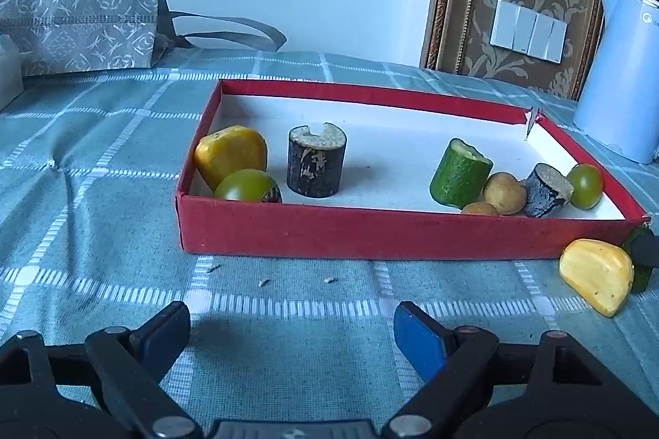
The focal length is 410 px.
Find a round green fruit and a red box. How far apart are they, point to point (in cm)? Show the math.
Round green fruit: pixel (248, 184), depth ≈ 19.2 cm
Red box: pixel (406, 128), depth ≈ 34.7 cm
Gap in the image plane ≈ 13.7 cm
Depth gap = 34.7 − 19.2 = 15.5 cm
Straight-line distance = √(gap in the image plane² + depth gap²) = √(13.7² + 15.5²) = 20.7 cm
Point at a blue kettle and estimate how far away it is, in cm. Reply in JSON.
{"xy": [616, 116], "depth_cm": 41.4}
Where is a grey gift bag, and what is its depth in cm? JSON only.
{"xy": [65, 21], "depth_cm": 39.3}
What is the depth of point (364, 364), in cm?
15.4
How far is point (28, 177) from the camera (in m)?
0.238
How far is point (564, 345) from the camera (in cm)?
8.1
